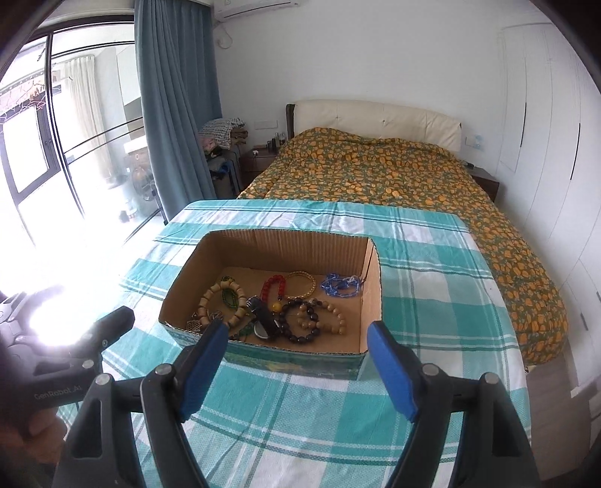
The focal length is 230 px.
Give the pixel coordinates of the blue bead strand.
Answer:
(340,285)

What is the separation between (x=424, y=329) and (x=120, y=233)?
3.124 metres

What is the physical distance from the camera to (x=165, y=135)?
4.309 ft

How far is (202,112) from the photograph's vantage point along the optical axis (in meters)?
1.877

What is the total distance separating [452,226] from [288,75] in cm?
216.0

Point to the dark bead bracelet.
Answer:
(301, 323)

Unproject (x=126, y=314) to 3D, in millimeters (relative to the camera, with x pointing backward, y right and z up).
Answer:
(-124, -117, -37)

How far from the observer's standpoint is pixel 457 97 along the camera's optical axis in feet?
4.619

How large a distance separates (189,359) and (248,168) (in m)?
2.448

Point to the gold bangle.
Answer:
[301, 283]

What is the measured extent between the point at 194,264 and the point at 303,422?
296 mm

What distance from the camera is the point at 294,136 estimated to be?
2065mm

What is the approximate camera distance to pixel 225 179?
211.8 centimetres

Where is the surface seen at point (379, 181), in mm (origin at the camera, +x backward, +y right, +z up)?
(-1407, 550, 521)

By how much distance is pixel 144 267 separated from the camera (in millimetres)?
479

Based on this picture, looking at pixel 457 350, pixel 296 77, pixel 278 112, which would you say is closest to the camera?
pixel 457 350

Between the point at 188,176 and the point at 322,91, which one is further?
the point at 322,91

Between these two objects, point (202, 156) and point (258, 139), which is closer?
point (202, 156)

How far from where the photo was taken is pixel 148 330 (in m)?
0.345

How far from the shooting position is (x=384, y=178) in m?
1.439
